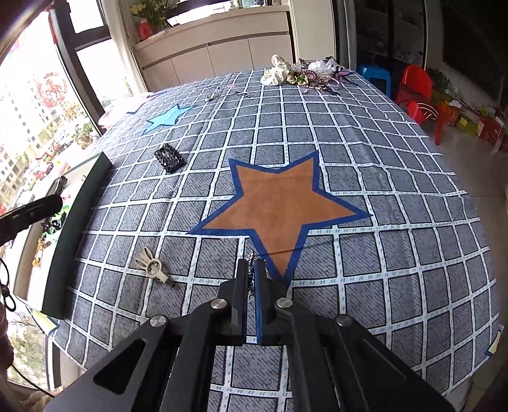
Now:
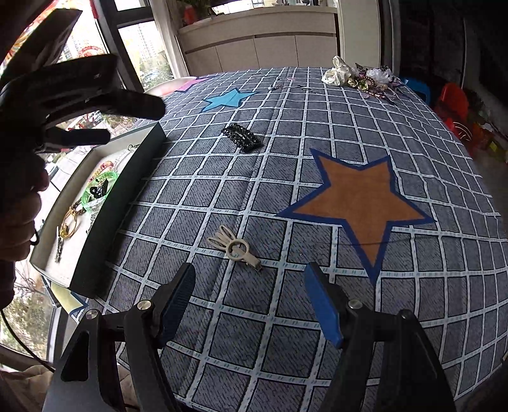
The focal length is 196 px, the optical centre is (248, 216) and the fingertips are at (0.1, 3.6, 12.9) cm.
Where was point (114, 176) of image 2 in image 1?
[69, 208]
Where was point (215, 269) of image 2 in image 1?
[140, 287]
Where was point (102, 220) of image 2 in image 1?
[60, 250]
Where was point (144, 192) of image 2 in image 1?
[93, 221]
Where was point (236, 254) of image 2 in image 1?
[154, 273]
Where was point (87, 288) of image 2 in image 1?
[57, 311]
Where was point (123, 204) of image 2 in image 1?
[75, 235]
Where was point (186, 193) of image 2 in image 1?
[121, 219]
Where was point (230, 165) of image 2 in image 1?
[156, 188]
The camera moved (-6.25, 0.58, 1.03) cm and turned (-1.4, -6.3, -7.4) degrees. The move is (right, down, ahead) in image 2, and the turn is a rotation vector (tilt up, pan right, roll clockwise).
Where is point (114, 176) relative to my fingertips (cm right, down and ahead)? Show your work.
Same point in image 1: (69, 208)
Lens distortion: too large to triangulate
Estimated depth ≈ 25.1 cm
Right of the camera ≈ -21.2 cm
Down from the camera ≈ -6.3 cm
Offset = (right, down, depth) - fingertips = (-21.2, -6.3, 25.1) - (0.1, 3.6, 12.9) = (-21.3, -9.9, 12.2) cm
Between the fingers? no
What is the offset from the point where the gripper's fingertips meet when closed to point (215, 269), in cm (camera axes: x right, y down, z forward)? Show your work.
Same point in image 1: (140, 287)
Lens distortion: too large to triangulate
Estimated depth ≈ 15.1 cm
Right of the camera ≈ -2.7 cm
Down from the camera ≈ 4.3 cm
Offset = (right, down, depth) - fingertips = (-2.7, 4.3, 15.1) - (0.1, 3.6, 12.9) = (-2.8, 0.7, 2.2) cm
Between the fingers? no
